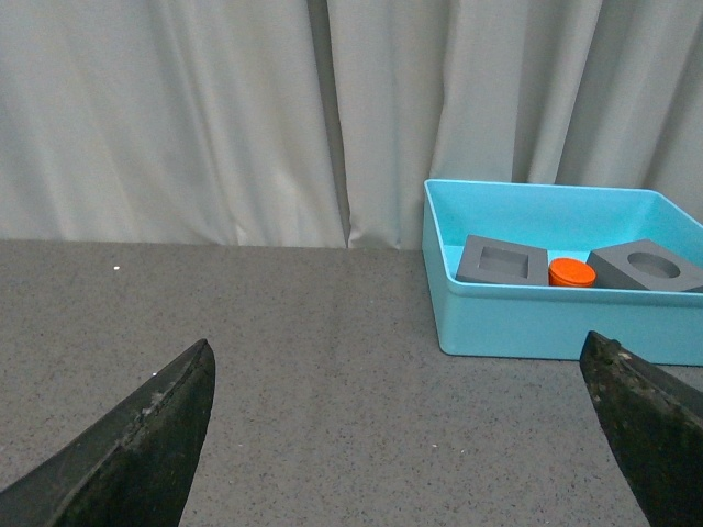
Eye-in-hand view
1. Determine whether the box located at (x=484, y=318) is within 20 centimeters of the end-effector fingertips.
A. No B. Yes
A
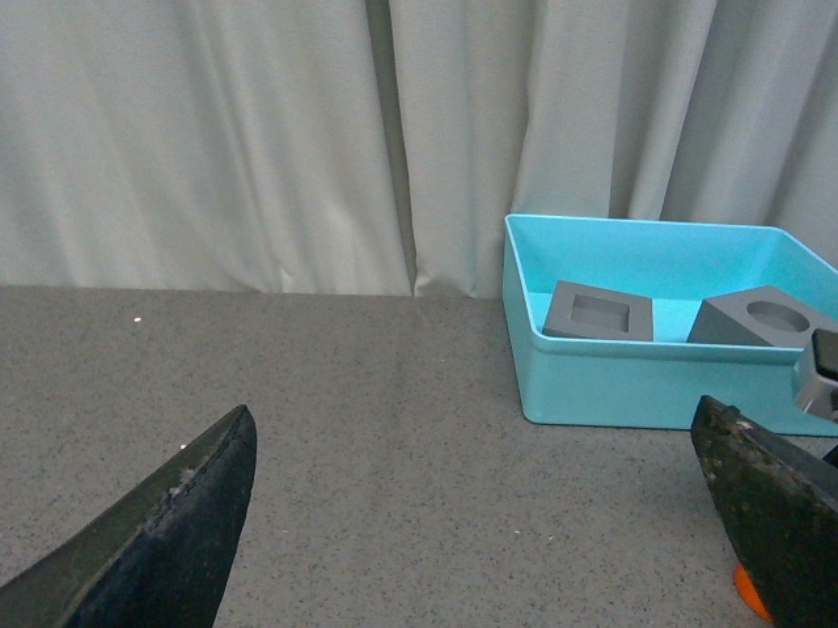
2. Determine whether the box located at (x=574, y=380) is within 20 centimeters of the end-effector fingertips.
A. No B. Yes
A
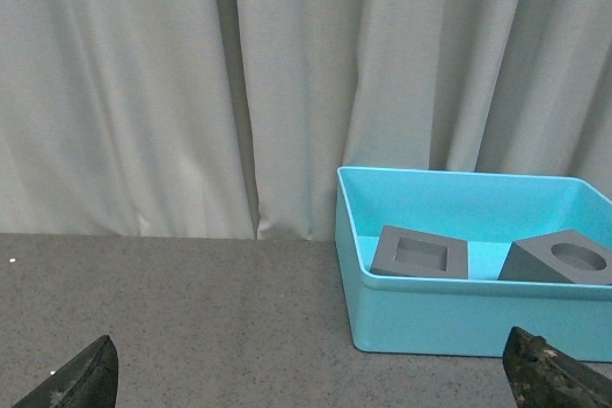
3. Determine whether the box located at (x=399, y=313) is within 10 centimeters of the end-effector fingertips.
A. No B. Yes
A
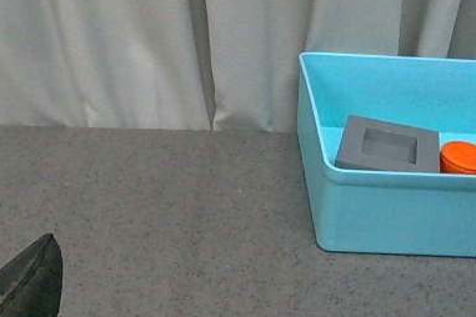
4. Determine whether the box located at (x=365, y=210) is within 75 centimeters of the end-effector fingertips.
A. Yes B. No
A
